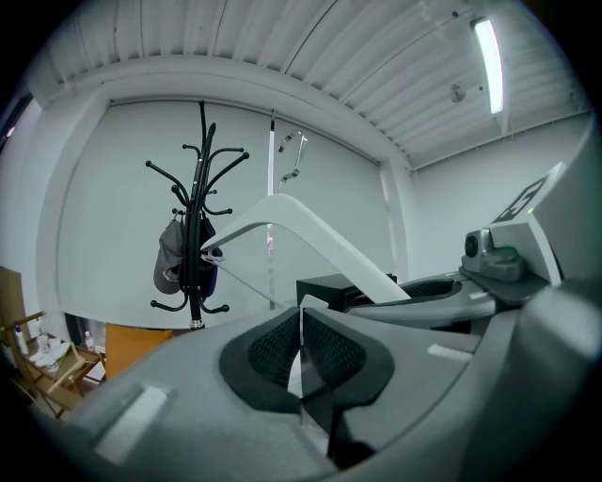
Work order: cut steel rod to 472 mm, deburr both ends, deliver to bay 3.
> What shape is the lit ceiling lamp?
A long, narrow tube
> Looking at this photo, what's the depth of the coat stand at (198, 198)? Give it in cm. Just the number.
39.9
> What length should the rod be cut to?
The rod should be cut to 472 mm.
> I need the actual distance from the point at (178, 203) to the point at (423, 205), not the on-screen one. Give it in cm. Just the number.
354.6
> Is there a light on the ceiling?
Yes, a bright light is on the ceiling.
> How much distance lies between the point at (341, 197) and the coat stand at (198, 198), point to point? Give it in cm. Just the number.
132.8
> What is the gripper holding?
The gripper doesn't appear to be holding anything.
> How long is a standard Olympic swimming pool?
A standard Olympic swimming pool is 50 metres long.
